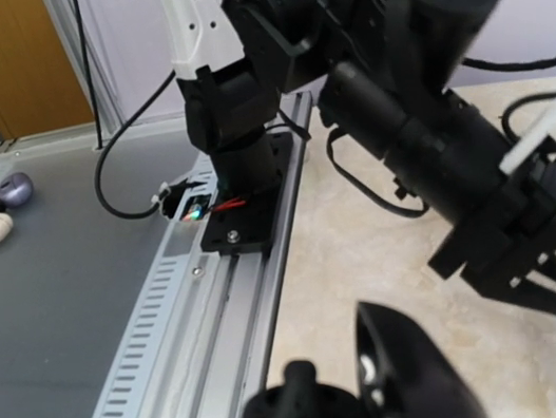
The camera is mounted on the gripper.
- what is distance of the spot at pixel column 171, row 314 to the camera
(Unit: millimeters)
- ~451 mm
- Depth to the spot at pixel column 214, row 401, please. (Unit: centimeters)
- ~36.9 cm
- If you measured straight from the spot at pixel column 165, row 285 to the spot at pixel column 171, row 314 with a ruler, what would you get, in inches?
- ~1.5 in
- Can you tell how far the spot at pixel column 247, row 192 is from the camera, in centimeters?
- ~54.3 cm
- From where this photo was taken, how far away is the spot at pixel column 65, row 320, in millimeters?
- ~478 mm
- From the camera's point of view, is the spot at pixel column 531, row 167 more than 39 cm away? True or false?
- false
